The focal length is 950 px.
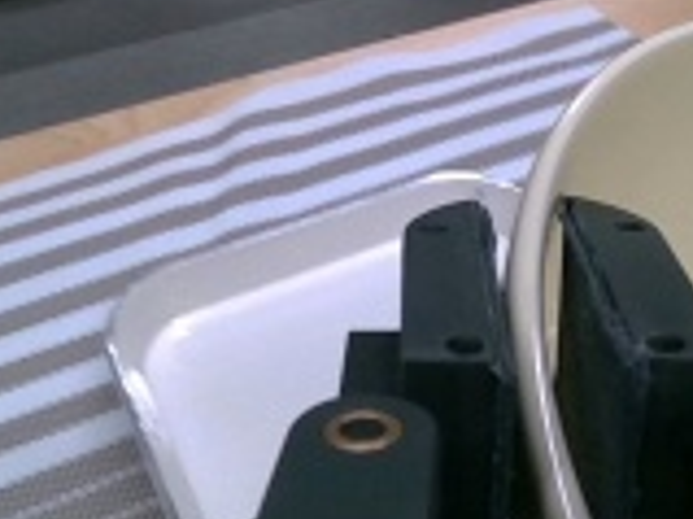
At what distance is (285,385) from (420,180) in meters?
0.092

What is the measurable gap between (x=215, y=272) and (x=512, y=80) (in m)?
0.176

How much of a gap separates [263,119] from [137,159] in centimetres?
5.4

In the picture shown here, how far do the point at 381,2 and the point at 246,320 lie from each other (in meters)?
1.447

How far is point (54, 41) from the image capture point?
1600 millimetres

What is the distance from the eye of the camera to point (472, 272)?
0.289 feet

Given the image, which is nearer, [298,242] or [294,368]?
[294,368]

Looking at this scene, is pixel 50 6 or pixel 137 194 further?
pixel 50 6

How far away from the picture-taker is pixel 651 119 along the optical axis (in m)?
0.123

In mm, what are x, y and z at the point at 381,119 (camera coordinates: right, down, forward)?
(15, -59, 397)

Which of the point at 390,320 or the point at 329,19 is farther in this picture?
the point at 329,19

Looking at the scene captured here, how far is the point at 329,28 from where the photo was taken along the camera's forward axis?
5.292ft

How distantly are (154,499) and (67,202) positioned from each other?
0.466ft

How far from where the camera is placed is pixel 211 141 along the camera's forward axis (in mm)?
392

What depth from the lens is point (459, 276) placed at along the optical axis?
0.286 ft

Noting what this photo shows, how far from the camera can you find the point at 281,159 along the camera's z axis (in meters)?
0.378

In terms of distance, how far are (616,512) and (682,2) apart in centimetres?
46.4

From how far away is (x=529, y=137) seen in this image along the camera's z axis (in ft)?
1.257

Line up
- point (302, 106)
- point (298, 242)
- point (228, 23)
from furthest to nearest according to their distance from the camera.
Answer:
point (228, 23)
point (302, 106)
point (298, 242)

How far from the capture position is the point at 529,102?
402 millimetres

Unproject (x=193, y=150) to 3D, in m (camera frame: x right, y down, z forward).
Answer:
(-0.061, -0.045, 0.389)

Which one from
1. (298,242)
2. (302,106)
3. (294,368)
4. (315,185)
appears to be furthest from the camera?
(302,106)

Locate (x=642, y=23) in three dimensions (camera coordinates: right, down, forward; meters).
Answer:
(0.150, -0.119, 0.464)
